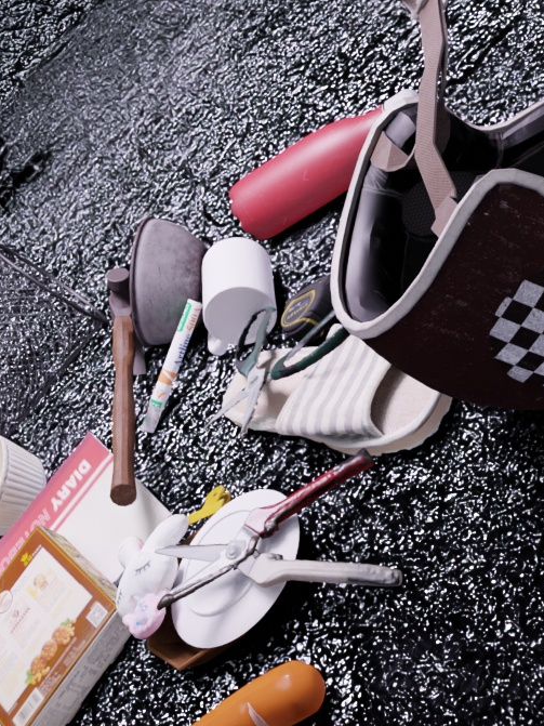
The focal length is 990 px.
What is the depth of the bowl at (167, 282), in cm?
109.9
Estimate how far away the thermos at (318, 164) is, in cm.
106.3
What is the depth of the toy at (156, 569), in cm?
81.5
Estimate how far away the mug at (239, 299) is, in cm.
103.8
